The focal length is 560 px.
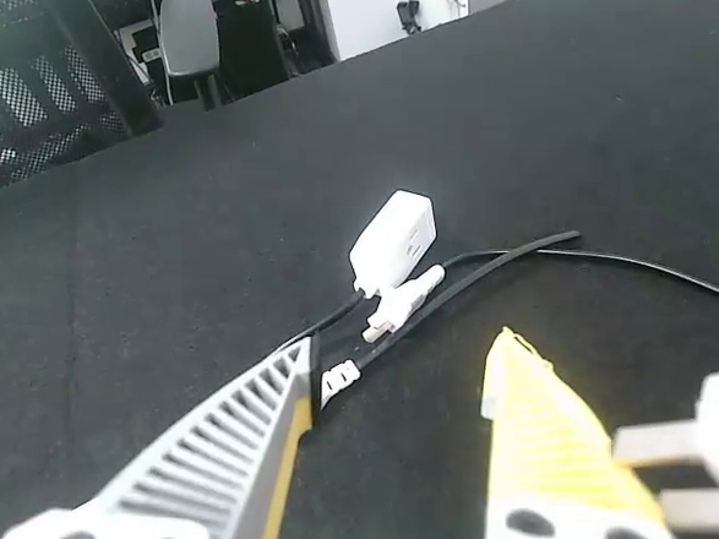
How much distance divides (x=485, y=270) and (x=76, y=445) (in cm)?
21.7

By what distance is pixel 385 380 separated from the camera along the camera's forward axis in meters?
0.257

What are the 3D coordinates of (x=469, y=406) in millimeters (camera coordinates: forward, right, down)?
(242, 47, 59)

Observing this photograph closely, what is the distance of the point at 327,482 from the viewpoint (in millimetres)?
230

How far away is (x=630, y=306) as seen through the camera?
26.2 cm

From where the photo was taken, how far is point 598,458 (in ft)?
0.287

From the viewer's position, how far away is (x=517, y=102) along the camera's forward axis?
0.389 metres

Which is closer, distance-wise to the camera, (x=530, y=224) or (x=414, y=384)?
(x=414, y=384)

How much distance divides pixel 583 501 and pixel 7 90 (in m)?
0.635

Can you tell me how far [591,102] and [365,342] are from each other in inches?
9.18

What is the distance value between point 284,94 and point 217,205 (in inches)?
5.39

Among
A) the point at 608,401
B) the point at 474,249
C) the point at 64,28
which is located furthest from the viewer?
the point at 64,28

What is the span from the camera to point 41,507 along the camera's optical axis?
24.4 centimetres

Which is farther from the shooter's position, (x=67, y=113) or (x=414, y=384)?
(x=67, y=113)

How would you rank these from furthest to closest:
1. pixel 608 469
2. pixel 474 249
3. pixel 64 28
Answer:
pixel 64 28
pixel 474 249
pixel 608 469

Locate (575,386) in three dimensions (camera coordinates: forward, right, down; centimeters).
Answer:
(24.1, 9.1, 4.9)

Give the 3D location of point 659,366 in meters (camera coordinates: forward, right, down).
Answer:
(0.240, 0.126, 0.041)

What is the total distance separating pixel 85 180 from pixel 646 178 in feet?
1.266

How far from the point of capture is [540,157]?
13.55 inches

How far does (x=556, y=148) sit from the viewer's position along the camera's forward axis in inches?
13.67

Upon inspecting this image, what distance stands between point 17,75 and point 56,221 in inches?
9.78

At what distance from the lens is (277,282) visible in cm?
31.1

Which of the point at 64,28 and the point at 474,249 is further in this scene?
the point at 64,28
